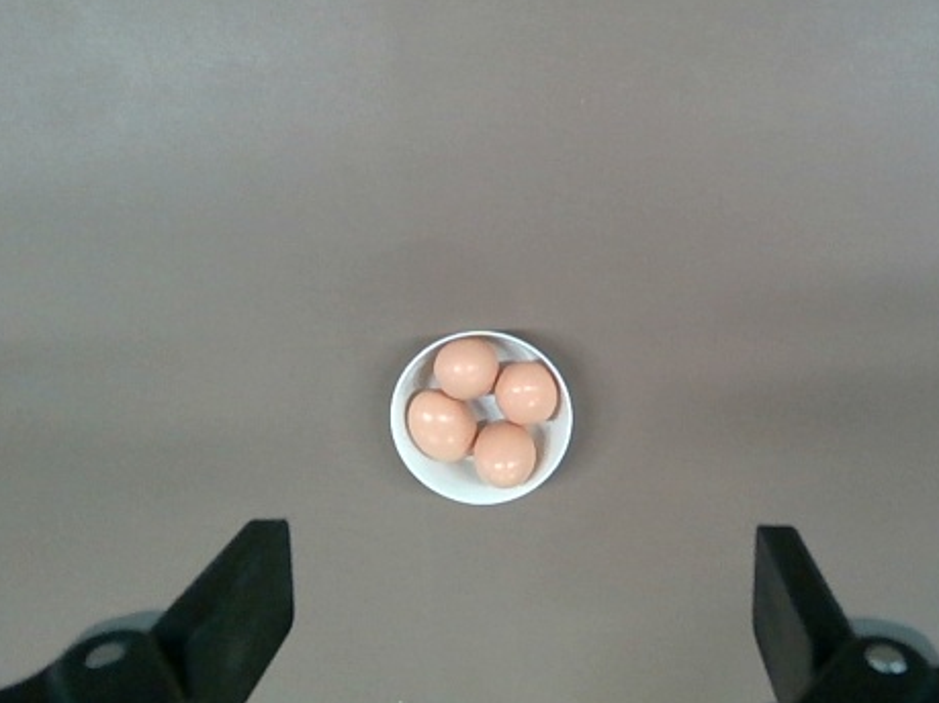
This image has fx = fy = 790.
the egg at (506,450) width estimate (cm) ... 4.2
